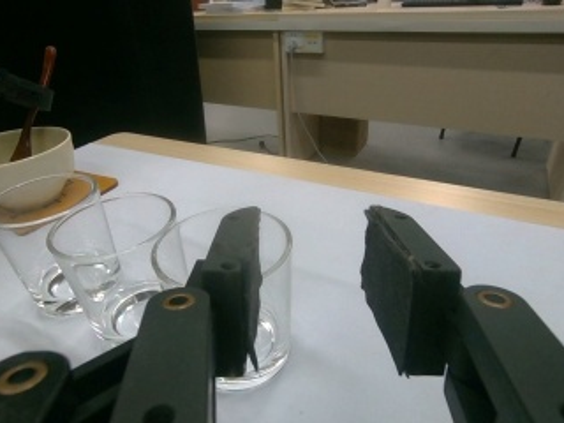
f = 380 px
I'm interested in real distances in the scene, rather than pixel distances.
| pixel (155,386) / pixel (106,97) distance | 1.6 m |
| estimated 3D distance, pixel (531,18) to pixel (258,164) | 1.2 m |
| pixel (106,97) depth value | 1.5 m |
| larger camera distance pixel (538,78) or pixel (420,222) | pixel (538,78) |
| camera range to pixel (531,18) | 1.2 m |
| pixel (258,164) depth (from camera) | 0.5 m |
| pixel (420,222) to pixel (524,92) straight line | 1.3 m |
